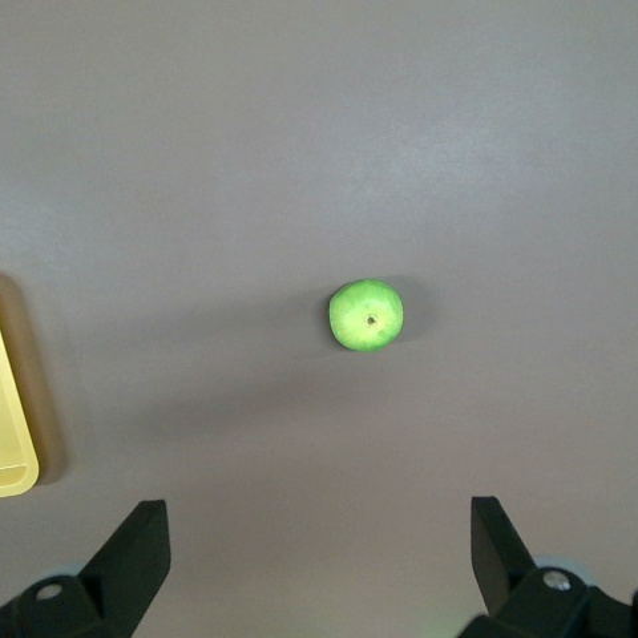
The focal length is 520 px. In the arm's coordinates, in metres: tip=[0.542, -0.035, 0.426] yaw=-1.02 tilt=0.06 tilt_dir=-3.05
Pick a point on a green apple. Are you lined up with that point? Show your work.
Green apple: pixel (367, 311)
Going straight down, the gripper lands at: (349, 318)
Error right in the image ≈ 0.018 m
Error up in the image ≈ 0.008 m
Image right, in the arm's axes = (cos(yaw), sin(yaw)) = (cos(-1.02), sin(-1.02)) = (0.523, -0.852)
Image up, in the arm's axes = (-sin(yaw), cos(yaw)) = (0.852, 0.523)
Move = error right × image right + error up × image up = 0.018 × (0.523, -0.852) + 0.008 × (0.852, 0.523) = (0.016, -0.011) m
Target = tip + move = (0.542, -0.035) + (0.016, -0.011) = (0.558, -0.046) m
Distance to move = √(0.016² + (-0.011)²) = 0.019 m
Lined up (within 0.02 m)? 0.019 < 0.02, so yes
